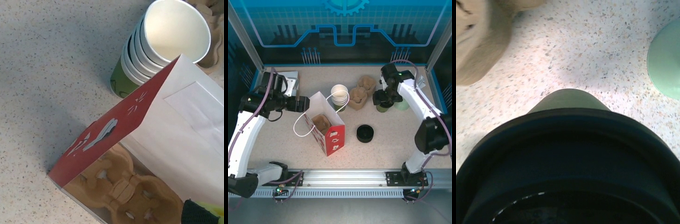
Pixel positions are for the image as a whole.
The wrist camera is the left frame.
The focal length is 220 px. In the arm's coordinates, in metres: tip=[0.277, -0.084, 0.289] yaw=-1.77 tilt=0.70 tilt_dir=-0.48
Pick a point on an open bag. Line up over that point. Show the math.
Open bag: at (207, 126)
Spot straight below the gripper: (51, 184)
Error right in the image ~ 0.108 m
Error up in the image ~ 0.053 m
Image right, in the arm's axes = (cos(yaw), sin(yaw)) = (cos(-1.77), sin(-1.77)) = (-0.198, -0.980)
Image up, in the arm's axes = (-sin(yaw), cos(yaw)) = (0.980, -0.198)
Move = error right * image right + error up * image up = 0.108 * (-0.198, -0.980) + 0.053 * (0.980, -0.198) = (0.031, -0.116) m
New position = tip + move = (0.277, -0.084) + (0.031, -0.116) = (0.308, -0.200) m
Length of the move = sqrt(0.031**2 + (-0.116)**2) = 0.120 m
Lined up before the move (within 0.02 m)? 0.120 >= 0.02, so no
